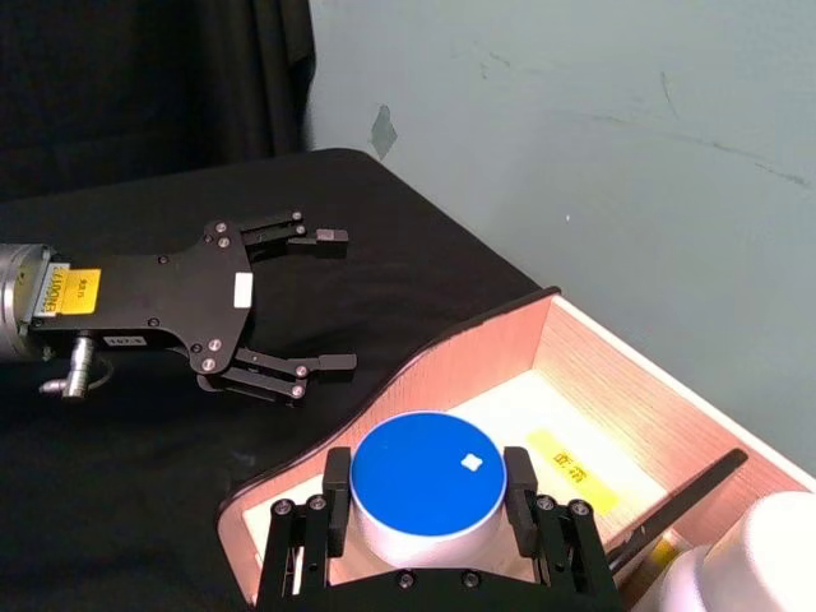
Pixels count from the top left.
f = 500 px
depth of the white cap at x=760, y=568
Options: 10.2 centimetres | 6.0 centimetres | 17.3 centimetres
10.2 centimetres
Please work out how wide the bright blue lid is.
Options: 4.1 centimetres | 6.9 centimetres
4.1 centimetres
